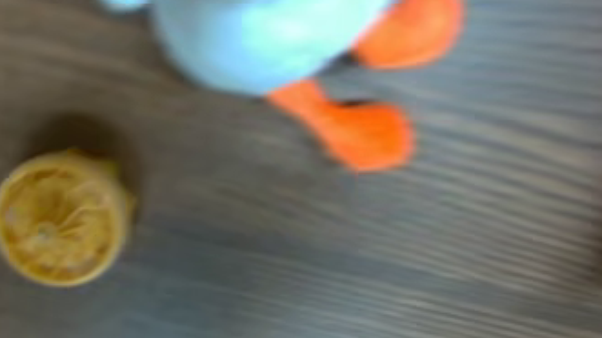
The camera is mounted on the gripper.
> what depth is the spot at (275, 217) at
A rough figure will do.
0.25 m
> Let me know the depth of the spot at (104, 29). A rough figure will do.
0.23 m
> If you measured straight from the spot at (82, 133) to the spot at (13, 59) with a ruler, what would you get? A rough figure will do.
0.04 m
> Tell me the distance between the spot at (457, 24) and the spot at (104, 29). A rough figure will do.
0.14 m
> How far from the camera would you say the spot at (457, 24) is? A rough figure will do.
0.24 m
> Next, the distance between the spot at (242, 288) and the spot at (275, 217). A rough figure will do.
0.03 m
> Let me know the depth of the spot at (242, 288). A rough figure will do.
0.25 m
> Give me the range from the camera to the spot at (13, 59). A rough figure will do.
0.23 m
